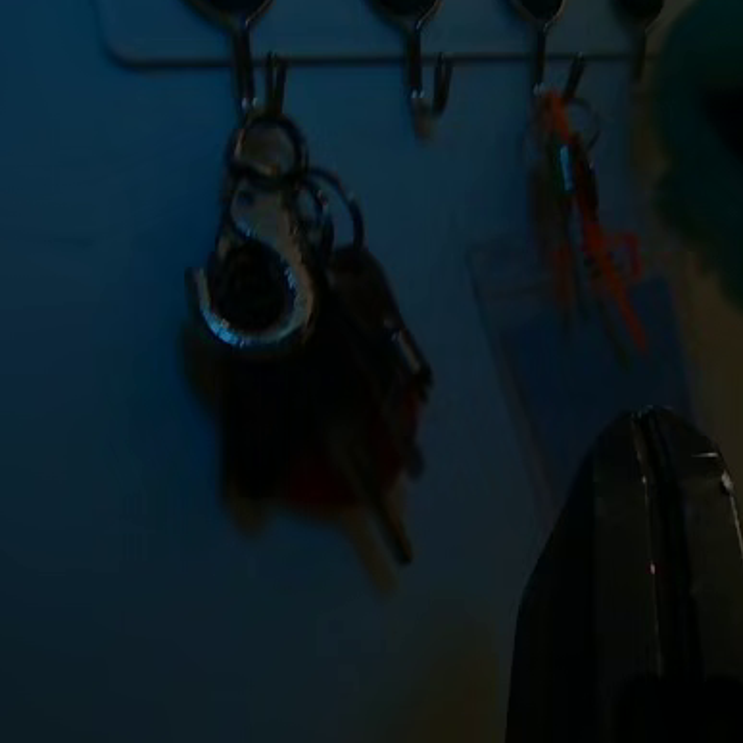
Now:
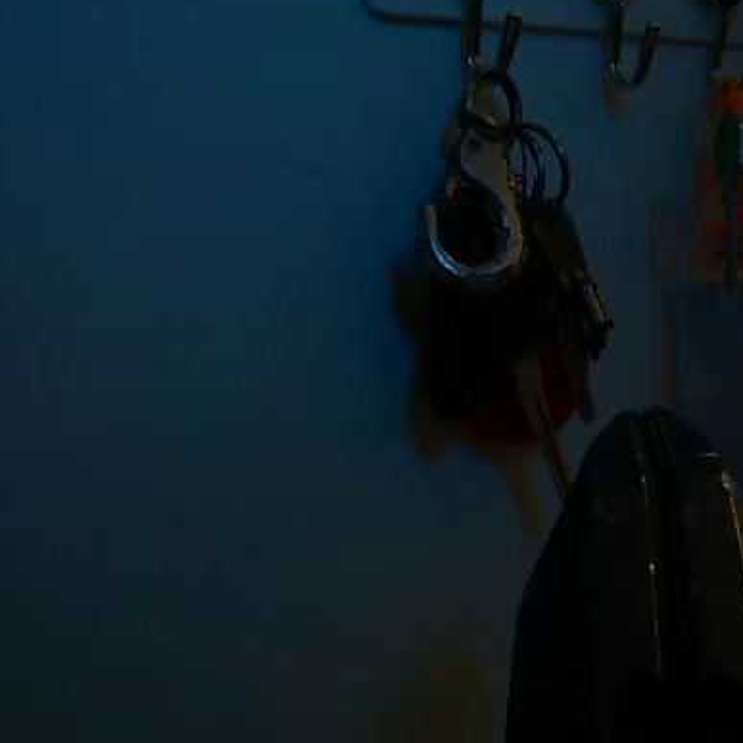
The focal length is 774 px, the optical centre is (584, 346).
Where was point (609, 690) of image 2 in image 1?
on the gripper
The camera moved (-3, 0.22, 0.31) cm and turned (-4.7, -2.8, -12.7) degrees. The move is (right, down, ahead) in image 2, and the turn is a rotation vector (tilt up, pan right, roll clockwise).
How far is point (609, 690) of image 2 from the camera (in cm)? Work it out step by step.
In image 1: it moves with the camera, so can't triangulate
Depth ≈ 6.7 cm
